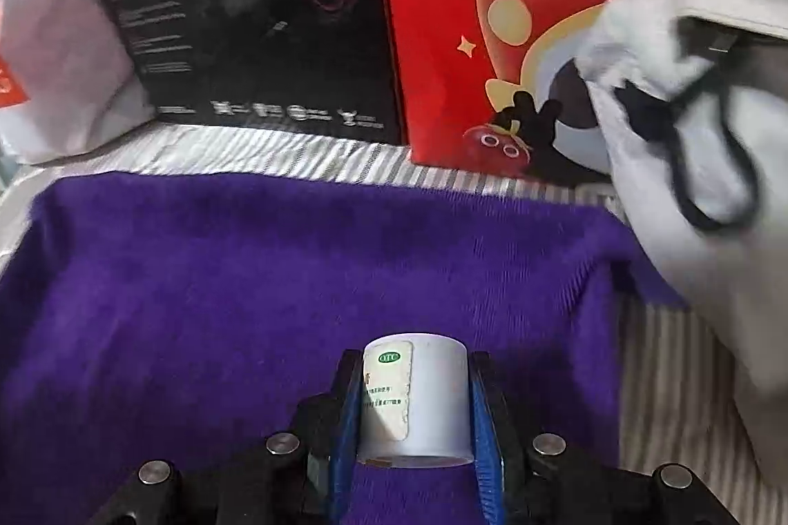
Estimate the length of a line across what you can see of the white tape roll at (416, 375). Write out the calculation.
True size ~ 2.6 cm
Edges: (362, 400), (469, 400)
Size in the image = 469 - 362 = 107 px
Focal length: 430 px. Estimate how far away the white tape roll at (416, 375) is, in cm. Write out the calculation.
Depth = focal length * true size / size in the image = 430 * 2.6 / 107 = 10.4 cm
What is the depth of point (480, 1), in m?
0.137
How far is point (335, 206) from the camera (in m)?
0.173
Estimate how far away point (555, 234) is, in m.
0.149
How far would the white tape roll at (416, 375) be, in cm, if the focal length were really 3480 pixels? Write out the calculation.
Depth = focal length * true size / size in the image = 3480 * 2.6 / 107 = 84.6 cm
